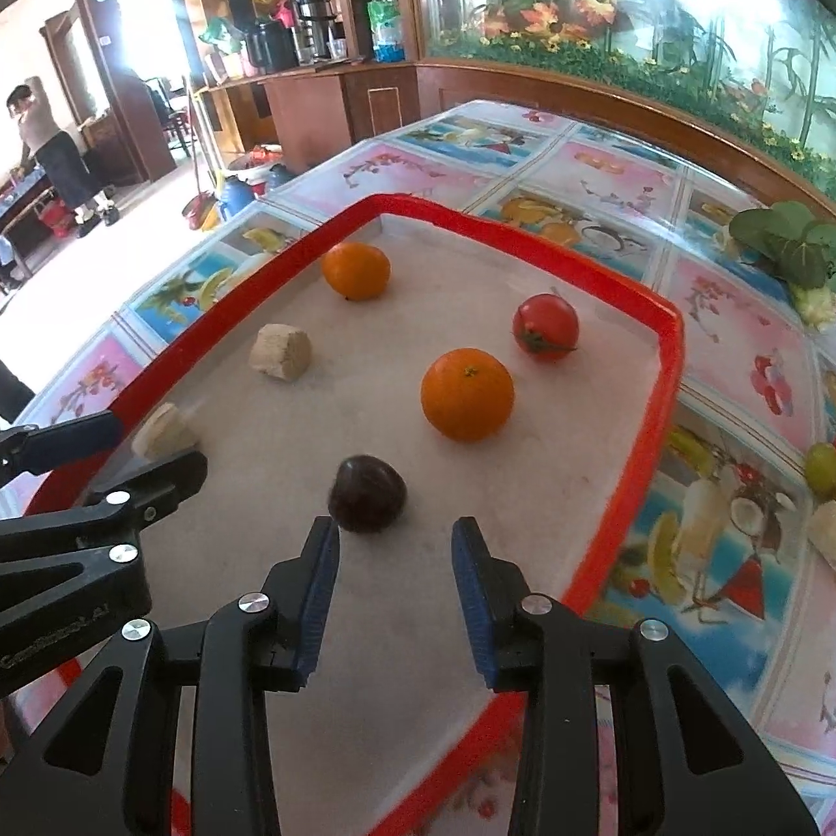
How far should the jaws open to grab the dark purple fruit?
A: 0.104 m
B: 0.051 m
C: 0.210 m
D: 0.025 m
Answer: D: 0.025 m
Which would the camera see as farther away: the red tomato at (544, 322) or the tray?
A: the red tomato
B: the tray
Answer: A: the red tomato
